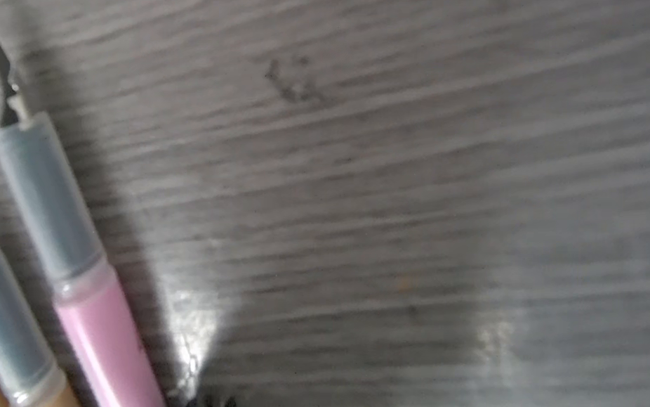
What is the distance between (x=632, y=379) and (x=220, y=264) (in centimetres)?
6.6

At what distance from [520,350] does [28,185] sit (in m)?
0.084

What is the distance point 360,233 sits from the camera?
8.1 centimetres

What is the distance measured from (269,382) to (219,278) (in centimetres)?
2.2

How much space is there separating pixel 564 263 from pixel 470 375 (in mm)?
24

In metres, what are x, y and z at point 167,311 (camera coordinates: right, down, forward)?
(-0.031, 0.019, 0.089)

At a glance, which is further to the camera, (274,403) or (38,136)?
(274,403)

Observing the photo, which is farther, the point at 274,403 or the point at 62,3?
the point at 274,403

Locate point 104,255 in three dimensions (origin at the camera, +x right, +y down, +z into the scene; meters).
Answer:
(-0.040, 0.009, 0.079)

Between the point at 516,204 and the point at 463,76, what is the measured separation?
0.020 m

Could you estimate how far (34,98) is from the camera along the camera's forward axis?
73mm

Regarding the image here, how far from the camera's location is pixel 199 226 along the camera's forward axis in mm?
81

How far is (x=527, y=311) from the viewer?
8.6cm

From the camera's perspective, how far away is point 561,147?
75 mm

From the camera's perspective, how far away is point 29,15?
0.222 feet

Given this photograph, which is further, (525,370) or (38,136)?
(525,370)

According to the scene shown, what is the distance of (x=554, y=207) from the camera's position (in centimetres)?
7.9

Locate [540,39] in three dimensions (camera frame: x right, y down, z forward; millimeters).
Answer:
(27, -21, 70)

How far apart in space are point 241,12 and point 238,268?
0.041 m

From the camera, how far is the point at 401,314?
0.285 ft

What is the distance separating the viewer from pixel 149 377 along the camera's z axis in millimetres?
90
